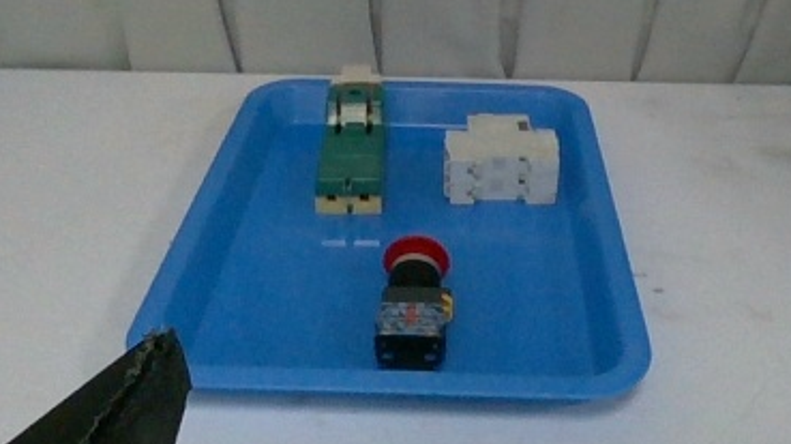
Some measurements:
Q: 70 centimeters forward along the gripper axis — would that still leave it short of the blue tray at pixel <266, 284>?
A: no
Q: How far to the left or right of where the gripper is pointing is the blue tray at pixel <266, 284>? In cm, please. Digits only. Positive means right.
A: -11.3
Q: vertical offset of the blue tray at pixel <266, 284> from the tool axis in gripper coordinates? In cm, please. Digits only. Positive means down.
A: 25.2
